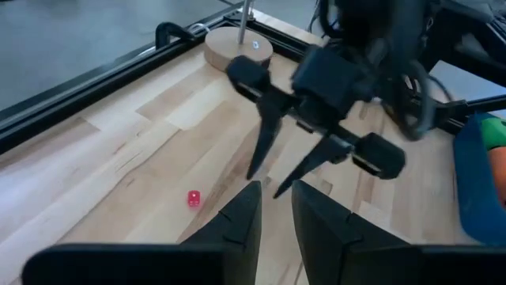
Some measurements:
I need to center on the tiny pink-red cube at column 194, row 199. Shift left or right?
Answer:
left
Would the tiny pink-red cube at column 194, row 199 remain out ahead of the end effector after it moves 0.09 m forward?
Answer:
Yes
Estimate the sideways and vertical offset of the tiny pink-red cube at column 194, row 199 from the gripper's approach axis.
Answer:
0.083 m to the left, 0.109 m down
